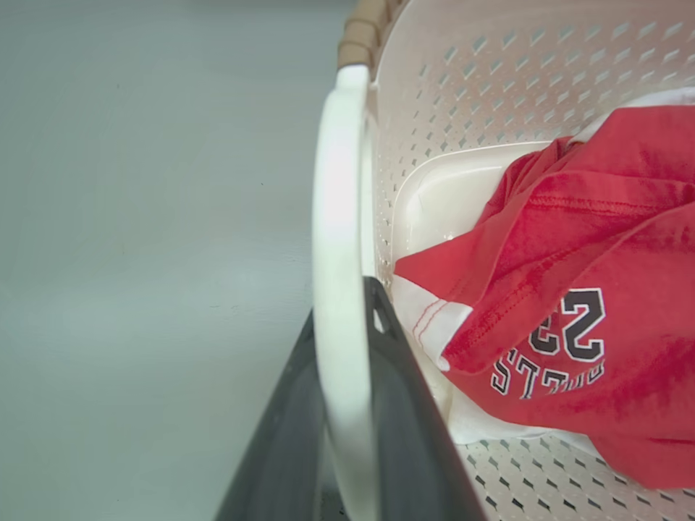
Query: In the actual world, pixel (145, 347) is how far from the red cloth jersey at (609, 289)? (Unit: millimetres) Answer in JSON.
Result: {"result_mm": 359}
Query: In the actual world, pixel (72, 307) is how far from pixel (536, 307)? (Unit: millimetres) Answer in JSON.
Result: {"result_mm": 395}
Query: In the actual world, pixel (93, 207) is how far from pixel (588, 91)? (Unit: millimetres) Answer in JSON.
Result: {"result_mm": 416}
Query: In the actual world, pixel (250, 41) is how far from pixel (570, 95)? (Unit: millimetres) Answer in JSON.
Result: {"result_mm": 313}
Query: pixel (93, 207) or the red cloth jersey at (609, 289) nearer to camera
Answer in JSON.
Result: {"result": "red cloth jersey at (609, 289)"}
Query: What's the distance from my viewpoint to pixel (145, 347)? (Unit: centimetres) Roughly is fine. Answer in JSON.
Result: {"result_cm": 33}
